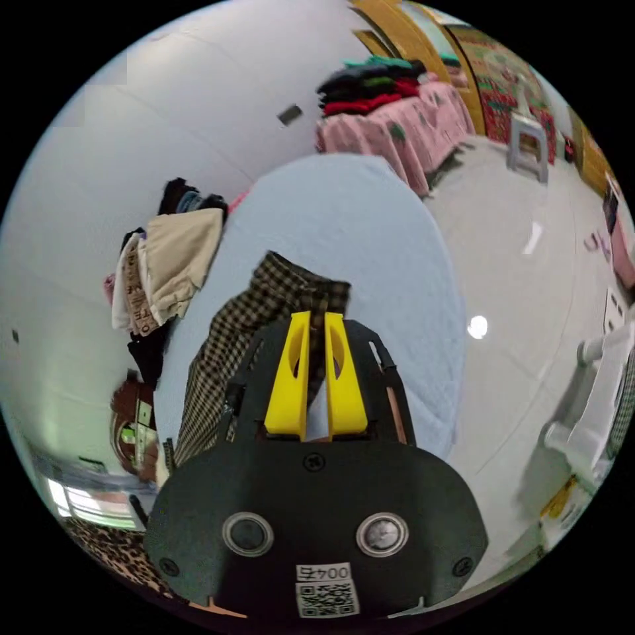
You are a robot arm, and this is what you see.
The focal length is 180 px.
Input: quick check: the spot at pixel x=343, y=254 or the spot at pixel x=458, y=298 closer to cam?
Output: The spot at pixel x=458, y=298
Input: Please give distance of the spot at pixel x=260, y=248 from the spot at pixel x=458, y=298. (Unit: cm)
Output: 51.3 cm
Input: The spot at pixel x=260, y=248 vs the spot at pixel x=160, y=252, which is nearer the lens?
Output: The spot at pixel x=260, y=248
